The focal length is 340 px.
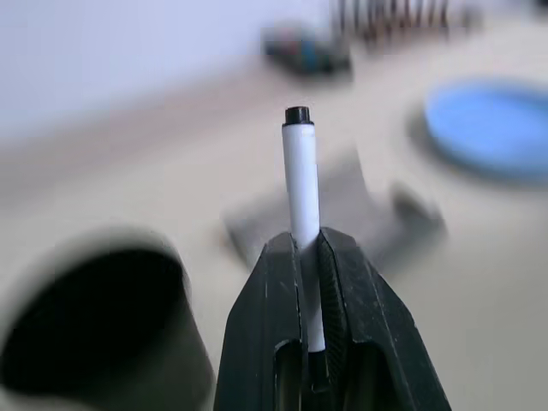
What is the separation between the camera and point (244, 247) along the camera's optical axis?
30.6 centimetres

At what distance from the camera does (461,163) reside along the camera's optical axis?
0.365 m

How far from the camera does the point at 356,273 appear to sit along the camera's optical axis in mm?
72

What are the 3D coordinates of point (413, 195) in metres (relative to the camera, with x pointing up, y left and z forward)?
(0.011, -0.140, 0.337)

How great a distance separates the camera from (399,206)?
0.327m

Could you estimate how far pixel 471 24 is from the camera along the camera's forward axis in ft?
2.170

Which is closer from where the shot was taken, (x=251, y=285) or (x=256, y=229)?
(x=251, y=285)

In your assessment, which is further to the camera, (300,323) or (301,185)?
(301,185)

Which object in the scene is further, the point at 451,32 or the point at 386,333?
the point at 451,32

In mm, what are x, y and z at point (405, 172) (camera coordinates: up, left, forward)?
(37, -141, 362)

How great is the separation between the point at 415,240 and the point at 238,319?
271 mm

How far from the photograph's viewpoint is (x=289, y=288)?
2.71 inches

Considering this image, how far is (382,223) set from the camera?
313 mm

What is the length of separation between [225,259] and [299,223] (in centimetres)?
22.1

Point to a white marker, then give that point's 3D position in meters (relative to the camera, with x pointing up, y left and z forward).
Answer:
(300, 179), at (0.008, -0.007, 0.094)

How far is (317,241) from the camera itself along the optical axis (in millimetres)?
94

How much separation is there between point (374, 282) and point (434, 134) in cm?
38.2
